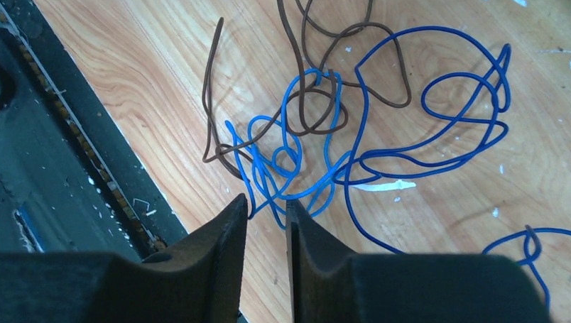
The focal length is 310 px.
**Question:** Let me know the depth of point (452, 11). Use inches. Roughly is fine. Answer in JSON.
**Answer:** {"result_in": 6}

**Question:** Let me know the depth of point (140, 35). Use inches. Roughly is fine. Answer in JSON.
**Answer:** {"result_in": 7}

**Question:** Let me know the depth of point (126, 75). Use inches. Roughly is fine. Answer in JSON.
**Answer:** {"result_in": 8}

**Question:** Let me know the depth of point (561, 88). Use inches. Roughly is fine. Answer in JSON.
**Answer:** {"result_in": 6}

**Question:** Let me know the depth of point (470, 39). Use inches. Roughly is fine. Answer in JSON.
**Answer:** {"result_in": 6}

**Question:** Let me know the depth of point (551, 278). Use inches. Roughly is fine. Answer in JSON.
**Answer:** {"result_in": 6}

